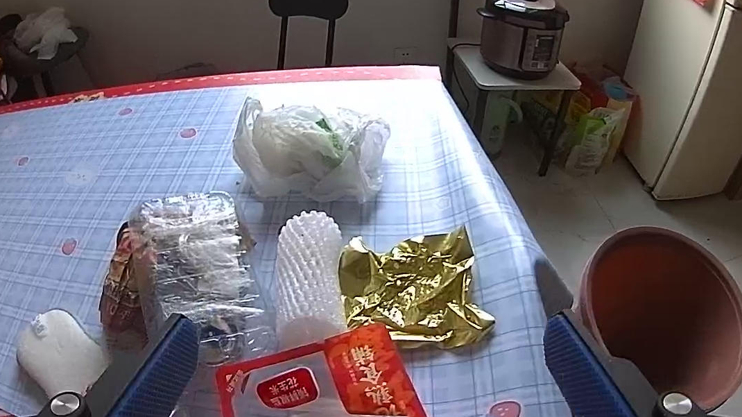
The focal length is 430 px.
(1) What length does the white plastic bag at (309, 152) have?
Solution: 175 mm
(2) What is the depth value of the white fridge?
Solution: 1082 mm
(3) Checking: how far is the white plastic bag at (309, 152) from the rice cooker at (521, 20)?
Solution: 983 mm
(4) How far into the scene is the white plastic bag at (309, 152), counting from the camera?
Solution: 467 mm
